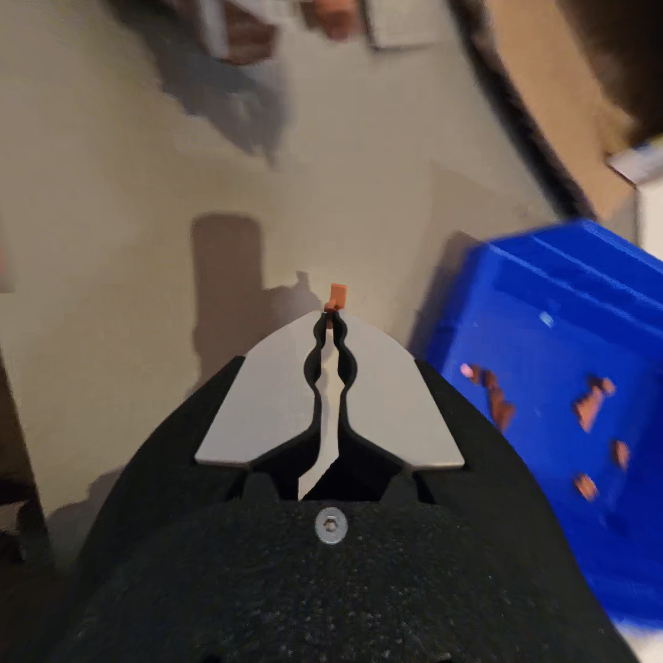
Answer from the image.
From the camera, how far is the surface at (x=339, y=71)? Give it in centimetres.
21.5 cm.
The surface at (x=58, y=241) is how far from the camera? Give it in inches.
I'd estimate 7.4 in.
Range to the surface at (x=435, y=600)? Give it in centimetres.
Roughly 4.2 cm from the viewpoint.
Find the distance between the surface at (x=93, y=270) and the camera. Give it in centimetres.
The surface at (x=93, y=270) sits about 19.5 cm away.
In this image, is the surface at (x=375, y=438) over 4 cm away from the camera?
yep
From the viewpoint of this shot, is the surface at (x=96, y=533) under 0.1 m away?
yep
